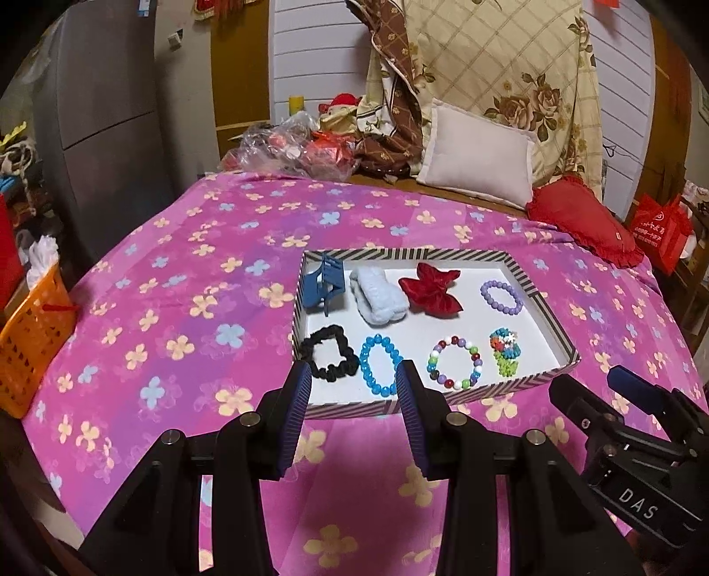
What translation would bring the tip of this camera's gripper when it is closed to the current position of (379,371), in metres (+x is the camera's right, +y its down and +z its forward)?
(0.026, 0.042, 0.146)

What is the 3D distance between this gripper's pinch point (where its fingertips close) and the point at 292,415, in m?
0.051

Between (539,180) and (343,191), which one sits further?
(539,180)

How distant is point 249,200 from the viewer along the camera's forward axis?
59.5 cm

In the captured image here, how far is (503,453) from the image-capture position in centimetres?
6.2

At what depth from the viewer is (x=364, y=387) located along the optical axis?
26.2 centimetres

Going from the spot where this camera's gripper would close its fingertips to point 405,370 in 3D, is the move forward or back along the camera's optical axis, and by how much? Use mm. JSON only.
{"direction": "back", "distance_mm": 22}

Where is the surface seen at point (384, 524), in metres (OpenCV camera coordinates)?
(0.024, 0.185, 0.164)

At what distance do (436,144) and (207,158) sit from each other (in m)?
1.245

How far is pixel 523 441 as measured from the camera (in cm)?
6.3

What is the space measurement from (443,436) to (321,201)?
592mm

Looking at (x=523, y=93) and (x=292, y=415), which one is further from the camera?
(x=523, y=93)

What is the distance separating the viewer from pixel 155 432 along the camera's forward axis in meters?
0.202

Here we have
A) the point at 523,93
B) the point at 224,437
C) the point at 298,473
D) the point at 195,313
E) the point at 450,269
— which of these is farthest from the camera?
the point at 523,93

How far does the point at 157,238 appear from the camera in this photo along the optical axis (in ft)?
1.585

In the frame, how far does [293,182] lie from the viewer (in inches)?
27.50

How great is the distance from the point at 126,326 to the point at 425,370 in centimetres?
42.0

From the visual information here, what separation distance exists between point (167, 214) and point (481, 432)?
2.379 ft

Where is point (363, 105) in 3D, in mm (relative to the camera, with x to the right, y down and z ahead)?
(30, -687, 801)

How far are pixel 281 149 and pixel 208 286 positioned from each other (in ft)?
2.206

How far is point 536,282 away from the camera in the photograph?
1.317ft

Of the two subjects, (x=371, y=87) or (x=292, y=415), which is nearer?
(x=292, y=415)

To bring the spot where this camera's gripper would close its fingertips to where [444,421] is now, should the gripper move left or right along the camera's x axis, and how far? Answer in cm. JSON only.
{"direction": "right", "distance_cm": 2.8}

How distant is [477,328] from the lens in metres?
0.322

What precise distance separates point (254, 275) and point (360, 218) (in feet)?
0.817

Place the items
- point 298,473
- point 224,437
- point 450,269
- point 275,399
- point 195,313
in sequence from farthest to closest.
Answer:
point 450,269
point 195,313
point 298,473
point 275,399
point 224,437

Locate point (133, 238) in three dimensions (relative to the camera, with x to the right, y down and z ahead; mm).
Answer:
(-526, -141, 477)
